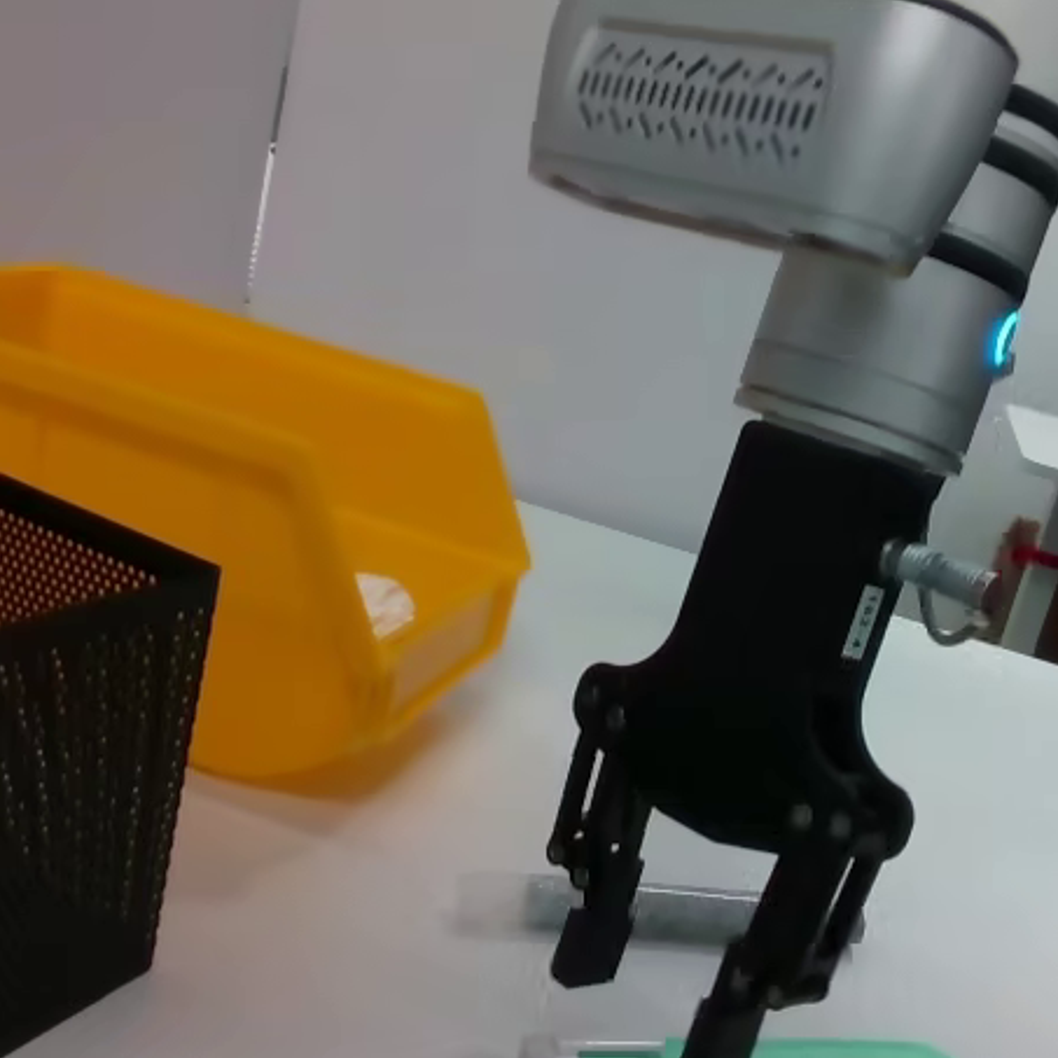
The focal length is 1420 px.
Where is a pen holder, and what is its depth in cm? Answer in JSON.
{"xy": [82, 620], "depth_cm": 29.1}
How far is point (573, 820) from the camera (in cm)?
34.8
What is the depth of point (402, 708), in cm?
45.8
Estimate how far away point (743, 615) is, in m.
0.31
